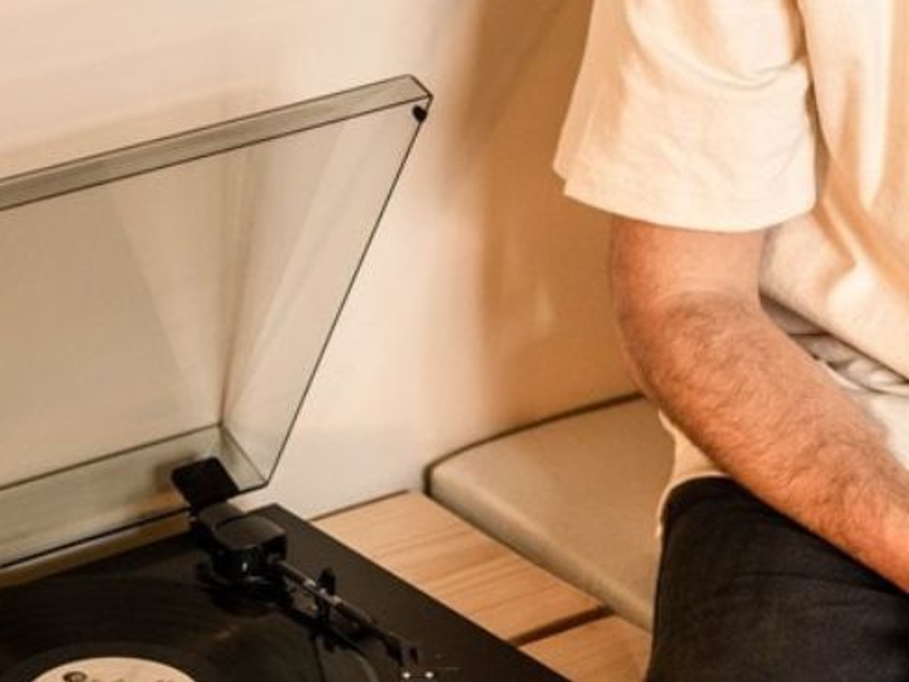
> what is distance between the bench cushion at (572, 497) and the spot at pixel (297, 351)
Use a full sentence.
A string stretched from the bench cushion at (572, 497) to the spot at pixel (297, 351) would measure 0.25 m.
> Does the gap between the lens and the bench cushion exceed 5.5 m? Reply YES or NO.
NO
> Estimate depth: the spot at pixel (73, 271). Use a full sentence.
Judging by eye, the spot at pixel (73, 271) is 2.00 m from the camera.
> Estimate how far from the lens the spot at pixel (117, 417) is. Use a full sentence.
The distance from the camera to the spot at pixel (117, 417) is 2.12 m.
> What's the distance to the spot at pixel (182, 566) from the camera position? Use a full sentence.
Along the camera's viewing axis, the spot at pixel (182, 566) is 2.14 m out.
